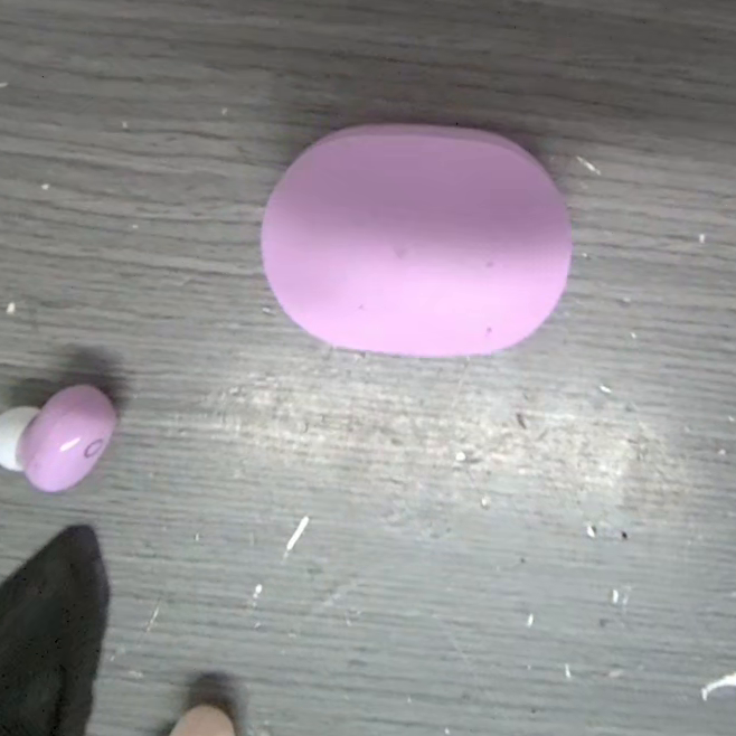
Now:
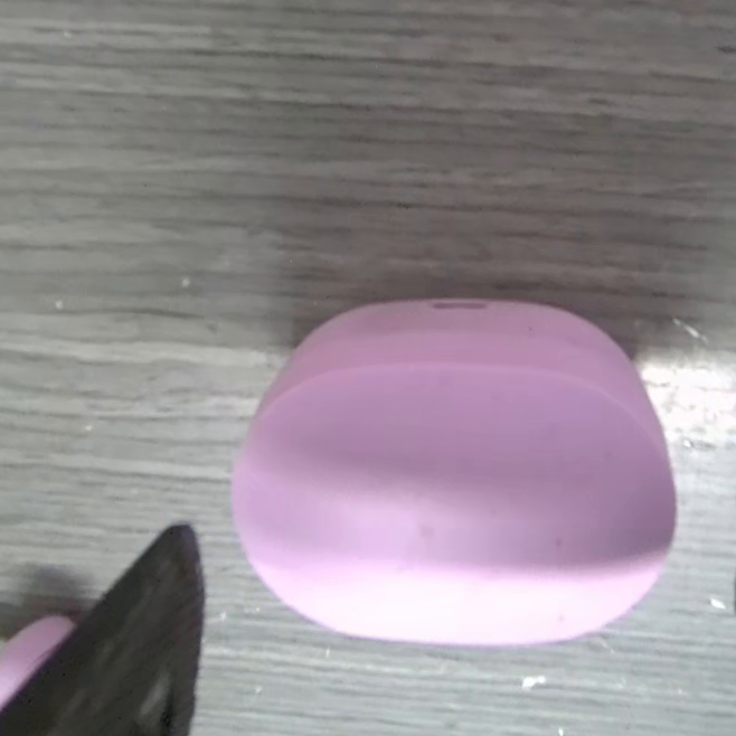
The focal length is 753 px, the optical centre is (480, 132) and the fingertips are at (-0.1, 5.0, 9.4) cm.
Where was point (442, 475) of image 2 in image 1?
[414, 214]
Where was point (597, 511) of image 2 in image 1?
[520, 243]
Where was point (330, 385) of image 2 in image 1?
[338, 151]
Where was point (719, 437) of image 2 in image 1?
[609, 251]
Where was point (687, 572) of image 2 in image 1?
[581, 362]
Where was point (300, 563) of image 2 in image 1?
[306, 279]
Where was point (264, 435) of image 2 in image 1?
[287, 189]
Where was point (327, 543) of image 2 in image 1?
[328, 262]
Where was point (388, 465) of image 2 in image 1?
[376, 207]
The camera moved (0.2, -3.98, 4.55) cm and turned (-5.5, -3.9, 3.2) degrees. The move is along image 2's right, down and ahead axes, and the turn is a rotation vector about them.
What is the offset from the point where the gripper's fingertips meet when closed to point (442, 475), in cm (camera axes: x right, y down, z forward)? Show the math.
Match in image 1: (414, 214)
Lens distortion: small
Corrected for the turn = (414, 214) rotated by (5.5, 3.9, -3.2) degrees = (468, 143)
Shift in y = 143 - 475 = -332 px
Pixels from centre = 143 - 132 = 11 px
Depth = (focal length * move down - pixels from centre * move ahead) / shift = (753 * (-3.98) - 11 * 4.55) / (-332) = (-2996.94 - 50.05) / (-332) = -3046.99 / (-332) = 9.2 cm
Right of the camera ≈ -0.5 cm
Down from the camera ≈ 3.9 cm
From the fingertips = (right, down, depth) - fingertips = (-0.5, 3.9, 9.2) - (-0.1, 5.0, 9.4) = (-0.4, -1.1, -0.2) cm
Between the fingers? maybe
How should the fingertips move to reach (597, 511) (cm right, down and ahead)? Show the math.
Match in image 1: (520, 243)
Lens distortion: small
Corrected for the turn = (520, 243) rotated by (5.5, 3.9, -3.2) degrees = (575, 167)
Shift in y = 167 - 511 = -344 px
Pixels from centre = 167 - 132 = 35 px
Depth = (focal length * move down - pixels from centre * move ahead) / shift = (753 * (-3.98) - 35 * 4.55) / (-344) = (-2996.94 - 159.25) / (-344) = -3156.19 / (-344) = 9.2 cm
Right of the camera ≈ 1.4 cm
Down from the camera ≈ 4.3 cm
From the fingertips = (right, down, depth) - fingertips = (1.4, 4.3, 9.2) - (-0.1, 5.0, 9.4) = (1.5, -0.7, -0.2) cm
Between the fingers? yes
